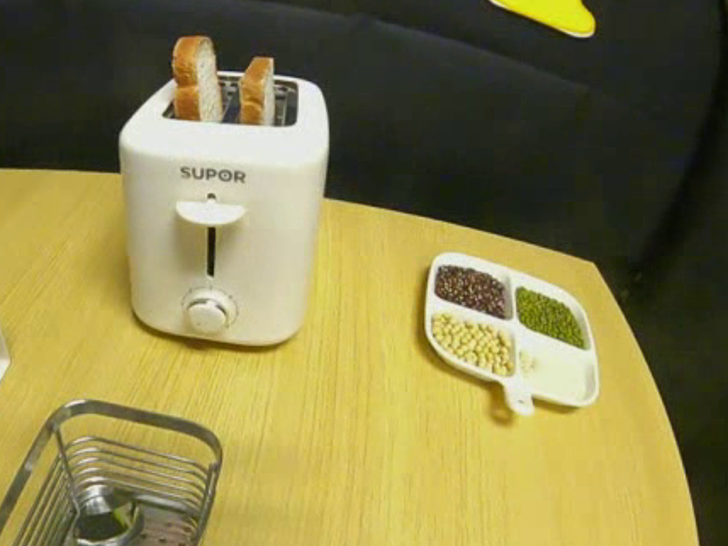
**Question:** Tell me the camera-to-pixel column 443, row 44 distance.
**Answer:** approx. 592mm

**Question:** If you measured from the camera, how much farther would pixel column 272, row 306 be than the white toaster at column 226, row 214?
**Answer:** approx. 53mm

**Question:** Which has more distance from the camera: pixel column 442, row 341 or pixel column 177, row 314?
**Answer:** pixel column 442, row 341

